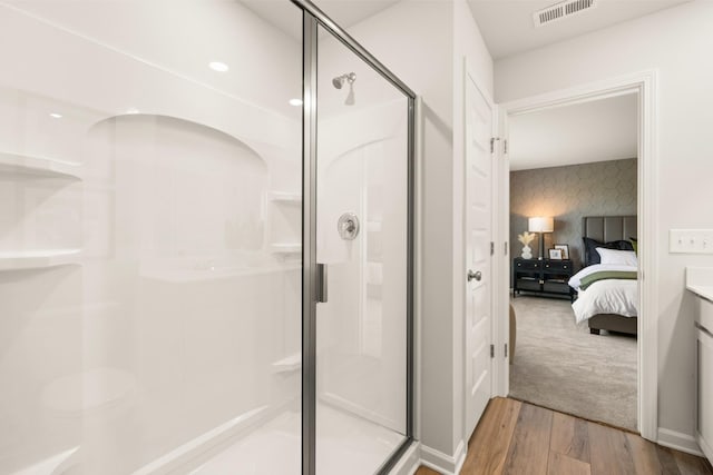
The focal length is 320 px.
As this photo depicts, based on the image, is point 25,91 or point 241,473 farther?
point 241,473

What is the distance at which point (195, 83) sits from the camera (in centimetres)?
110

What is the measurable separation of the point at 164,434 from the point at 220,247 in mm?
631

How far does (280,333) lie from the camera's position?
1195 mm

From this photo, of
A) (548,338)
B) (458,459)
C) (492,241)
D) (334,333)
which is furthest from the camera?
(548,338)

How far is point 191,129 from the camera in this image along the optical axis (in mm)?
1098

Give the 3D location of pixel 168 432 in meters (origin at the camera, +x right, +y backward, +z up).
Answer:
(-0.62, -1.07, -0.64)

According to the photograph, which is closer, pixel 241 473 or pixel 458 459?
pixel 241 473

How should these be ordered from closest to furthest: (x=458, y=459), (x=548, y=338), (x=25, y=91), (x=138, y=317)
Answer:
1. (x=25, y=91)
2. (x=138, y=317)
3. (x=458, y=459)
4. (x=548, y=338)

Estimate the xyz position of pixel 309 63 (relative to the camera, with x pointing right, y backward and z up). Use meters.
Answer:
(-0.17, -1.14, 0.61)

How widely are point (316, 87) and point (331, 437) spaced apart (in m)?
1.35

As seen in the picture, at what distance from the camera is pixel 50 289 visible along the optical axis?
85cm

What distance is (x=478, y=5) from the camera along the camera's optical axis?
185cm

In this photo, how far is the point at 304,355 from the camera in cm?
117

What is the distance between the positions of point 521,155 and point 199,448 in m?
5.74

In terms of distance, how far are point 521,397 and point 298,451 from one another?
185 cm

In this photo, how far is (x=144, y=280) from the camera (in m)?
0.99

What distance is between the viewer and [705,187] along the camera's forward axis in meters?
1.76

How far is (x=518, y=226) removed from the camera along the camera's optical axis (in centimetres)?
659

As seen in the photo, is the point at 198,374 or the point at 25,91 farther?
the point at 198,374

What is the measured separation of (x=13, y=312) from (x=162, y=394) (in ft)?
1.51

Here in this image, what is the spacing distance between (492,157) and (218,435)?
2.23 m

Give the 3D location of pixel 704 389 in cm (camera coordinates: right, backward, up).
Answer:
(175, -162, -77)
